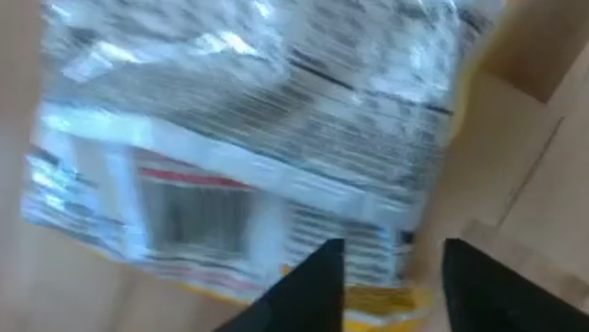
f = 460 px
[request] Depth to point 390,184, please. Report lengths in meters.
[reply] approximately 0.102 meters
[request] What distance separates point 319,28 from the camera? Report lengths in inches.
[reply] approximately 3.9 inches
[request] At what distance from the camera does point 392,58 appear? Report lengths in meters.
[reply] approximately 0.095 meters
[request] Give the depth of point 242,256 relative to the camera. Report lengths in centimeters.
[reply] approximately 12.1 centimeters
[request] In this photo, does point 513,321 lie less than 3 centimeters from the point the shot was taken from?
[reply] nope
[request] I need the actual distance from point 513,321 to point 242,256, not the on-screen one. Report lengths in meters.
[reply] approximately 0.073 meters
